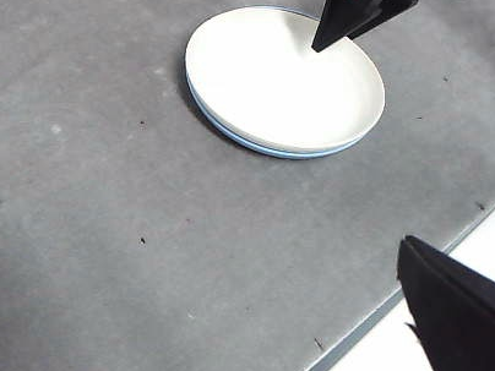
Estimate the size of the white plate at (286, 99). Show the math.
Physical size ≈ 19.9 cm
Edge pixels: (193, 34), (367, 131)
Apparent size = √((367 − 193)² + (131 − 34)²) = 199 px
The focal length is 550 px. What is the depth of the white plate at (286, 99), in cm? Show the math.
Distance = focal length × physical size ÷ apparent size = 550 × 19.9 ÷ 199 = 55.0 cm
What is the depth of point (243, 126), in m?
0.528
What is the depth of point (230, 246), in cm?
46.6
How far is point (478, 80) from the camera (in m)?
0.630
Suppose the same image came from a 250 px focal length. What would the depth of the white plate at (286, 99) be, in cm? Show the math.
Distance = focal length × physical size ÷ apparent size = 250 × 19.9 ÷ 199 = 25.0 cm
